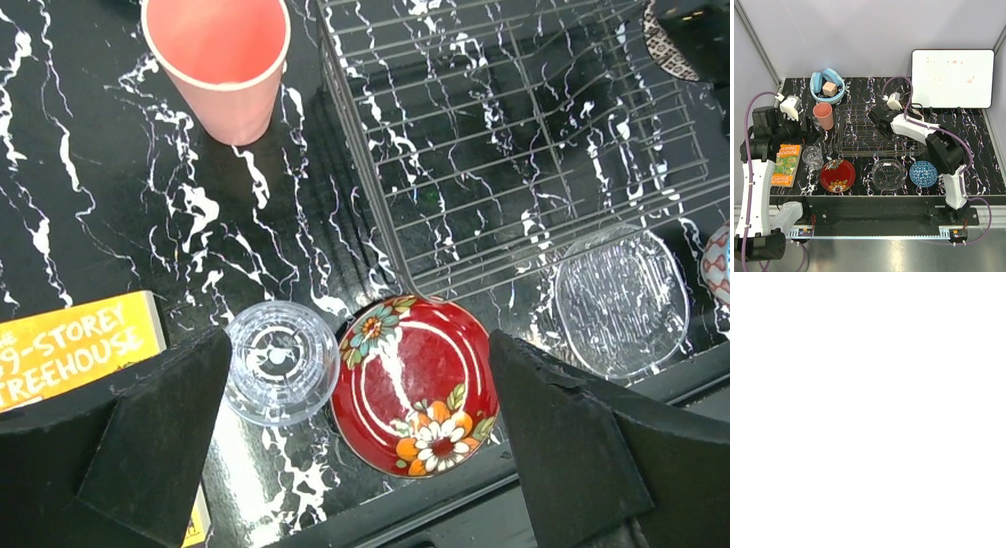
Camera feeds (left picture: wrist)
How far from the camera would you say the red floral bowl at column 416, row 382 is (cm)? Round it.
40 cm
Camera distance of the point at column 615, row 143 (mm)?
472 mm
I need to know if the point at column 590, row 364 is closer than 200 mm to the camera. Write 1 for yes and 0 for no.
0
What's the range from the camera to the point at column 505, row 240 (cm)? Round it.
44 cm
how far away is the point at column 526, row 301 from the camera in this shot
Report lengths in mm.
436 mm
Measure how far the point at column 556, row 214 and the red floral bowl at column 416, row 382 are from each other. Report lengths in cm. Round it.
22 cm
